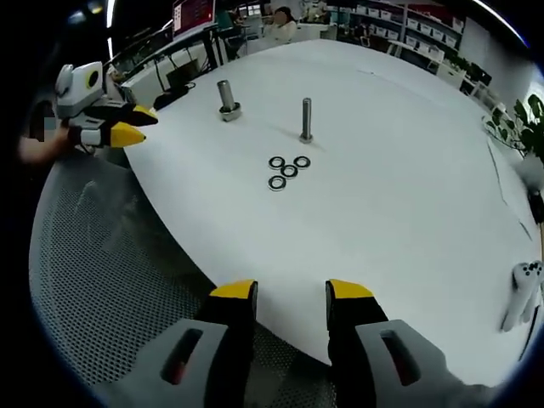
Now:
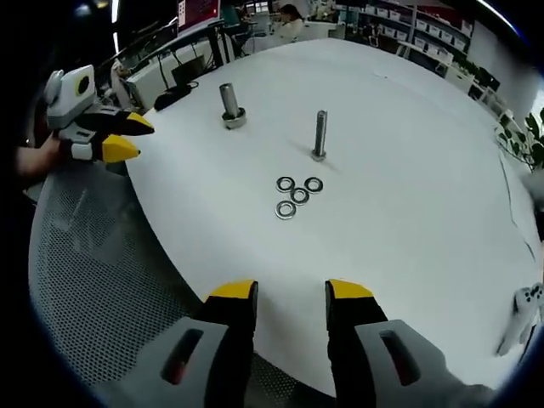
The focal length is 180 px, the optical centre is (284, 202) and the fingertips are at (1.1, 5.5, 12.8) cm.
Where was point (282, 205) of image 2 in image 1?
[274, 179]
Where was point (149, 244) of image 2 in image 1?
[152, 233]
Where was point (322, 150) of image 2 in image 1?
[309, 133]
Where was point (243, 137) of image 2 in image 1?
[238, 128]
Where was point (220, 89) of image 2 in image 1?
[218, 85]
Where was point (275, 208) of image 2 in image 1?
[267, 182]
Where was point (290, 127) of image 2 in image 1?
[280, 117]
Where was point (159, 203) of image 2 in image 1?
[161, 188]
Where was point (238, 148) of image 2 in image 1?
[233, 138]
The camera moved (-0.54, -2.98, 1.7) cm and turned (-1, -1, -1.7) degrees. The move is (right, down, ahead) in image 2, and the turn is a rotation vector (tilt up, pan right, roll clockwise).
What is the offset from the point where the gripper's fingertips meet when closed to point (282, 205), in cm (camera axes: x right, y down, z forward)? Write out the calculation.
Match in image 1: (274, 179)
Lens distortion: small
Without the rotation = (274, 179) rotated by (1, 1, 1.7) degrees = (278, 176)
Parallax in y = 176 - 205 = -29 px
Pixels from centre = 176 - 202 = -26 px
Depth = (focal length * move down - pixels from centre * move ahead) / parallax = (180 * (-2.98) - (-26) * 1.7) / (-29) = (-536.4 - (-44.2)) / (-29) = -492.2 / (-29) = 17.0 cm
Right of the camera = (x - centre x) * depth / focal length = (282 - 284) * 17.0 / 180 = -0.2 cm
Down from the camera = (y - centre y) * depth / focal length = (205 - 202) * 17.0 / 180 = 0.3 cm
From the fingertips = (right, down, depth) - fingertips = (-0.2, 0.3, 17.0) - (1.1, 5.5, 12.8) = (-1.3, -5.2, 4.2) cm
If I closed now, would that point be between the fingertips? no
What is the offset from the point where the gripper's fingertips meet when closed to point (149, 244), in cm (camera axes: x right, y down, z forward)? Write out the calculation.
Match in image 1: (152, 233)
Lens distortion: too large to triangulate
Depth by eye ≈ 16.0 cm
Right of the camera ≈ -15.7 cm
Down from the camera ≈ 4.9 cm
From the fingertips = (right, down, depth) - fingertips = (-15.7, 4.9, 16.0) - (1.1, 5.5, 12.8) = (-16.8, -0.6, 3.2) cm
If I closed now, would that point be between the fingertips? no
